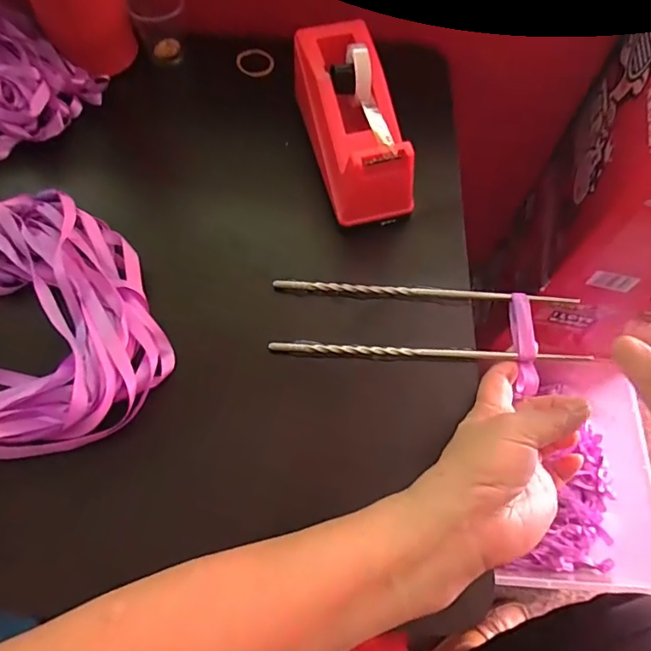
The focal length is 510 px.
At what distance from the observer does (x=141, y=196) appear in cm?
54.5

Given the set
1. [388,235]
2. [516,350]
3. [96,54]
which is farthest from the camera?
[96,54]

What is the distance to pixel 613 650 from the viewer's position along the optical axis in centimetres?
53.5

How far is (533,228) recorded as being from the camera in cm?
66.5

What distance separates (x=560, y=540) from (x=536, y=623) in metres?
0.11

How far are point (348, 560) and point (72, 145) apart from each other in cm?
44.9

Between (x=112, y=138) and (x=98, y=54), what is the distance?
0.07m

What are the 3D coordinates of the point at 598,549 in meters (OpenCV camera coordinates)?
(0.388, 0.318, 0.731)

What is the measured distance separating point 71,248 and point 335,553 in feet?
0.91

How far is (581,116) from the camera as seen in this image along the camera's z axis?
0.58 meters

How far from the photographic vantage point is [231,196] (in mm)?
561

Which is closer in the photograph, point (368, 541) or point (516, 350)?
point (368, 541)

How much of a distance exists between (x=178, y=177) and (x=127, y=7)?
0.16m

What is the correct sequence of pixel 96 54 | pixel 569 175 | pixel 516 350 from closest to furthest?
pixel 516 350
pixel 96 54
pixel 569 175

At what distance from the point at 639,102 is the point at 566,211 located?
13.6 centimetres

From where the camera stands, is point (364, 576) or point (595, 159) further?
point (595, 159)

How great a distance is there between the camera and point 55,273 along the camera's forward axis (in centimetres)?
36.0

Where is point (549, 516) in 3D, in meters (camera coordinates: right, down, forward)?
(0.131, 0.112, 0.300)

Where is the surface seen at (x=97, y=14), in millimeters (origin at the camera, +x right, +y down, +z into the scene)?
(-197, -269, 444)

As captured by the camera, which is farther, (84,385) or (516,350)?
(516,350)

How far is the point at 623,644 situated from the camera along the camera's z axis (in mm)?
531

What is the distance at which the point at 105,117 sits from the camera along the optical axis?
19.57 inches

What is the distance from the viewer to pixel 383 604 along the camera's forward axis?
25.9cm
